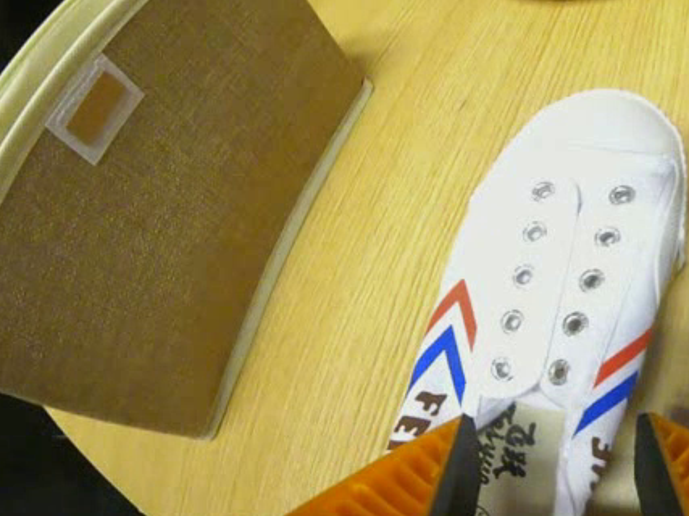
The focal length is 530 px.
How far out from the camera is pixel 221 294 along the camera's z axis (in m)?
0.274

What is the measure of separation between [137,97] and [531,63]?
0.209m

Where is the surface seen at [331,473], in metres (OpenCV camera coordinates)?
(-0.015, 0.120, 0.246)

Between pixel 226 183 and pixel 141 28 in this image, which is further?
pixel 226 183

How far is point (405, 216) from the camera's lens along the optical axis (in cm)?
27.4

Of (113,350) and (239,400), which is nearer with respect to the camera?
(113,350)

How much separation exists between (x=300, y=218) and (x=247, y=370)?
10.4cm

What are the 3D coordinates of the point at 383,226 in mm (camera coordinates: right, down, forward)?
(20, -19, 281)

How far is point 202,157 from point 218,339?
0.348ft

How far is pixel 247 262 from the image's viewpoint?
0.933ft

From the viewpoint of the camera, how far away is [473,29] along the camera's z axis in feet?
0.994

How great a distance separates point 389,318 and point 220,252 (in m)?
0.093

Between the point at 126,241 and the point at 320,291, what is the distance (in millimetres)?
113

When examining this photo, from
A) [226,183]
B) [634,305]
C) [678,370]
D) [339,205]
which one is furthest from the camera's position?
[339,205]

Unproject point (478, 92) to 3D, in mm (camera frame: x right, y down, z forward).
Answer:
(71, -107, 279)

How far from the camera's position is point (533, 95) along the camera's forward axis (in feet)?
0.837

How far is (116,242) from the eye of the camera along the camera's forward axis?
0.215 meters

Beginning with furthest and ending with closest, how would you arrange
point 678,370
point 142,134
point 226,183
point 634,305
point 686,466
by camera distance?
point 226,183 > point 142,134 > point 678,370 > point 634,305 > point 686,466

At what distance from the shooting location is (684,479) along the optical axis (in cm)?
9.0

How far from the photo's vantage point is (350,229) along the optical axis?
0.963 feet

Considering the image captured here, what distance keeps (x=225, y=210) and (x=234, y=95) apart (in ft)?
0.206

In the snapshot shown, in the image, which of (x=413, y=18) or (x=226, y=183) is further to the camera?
(x=413, y=18)

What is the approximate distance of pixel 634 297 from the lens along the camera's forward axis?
139 mm
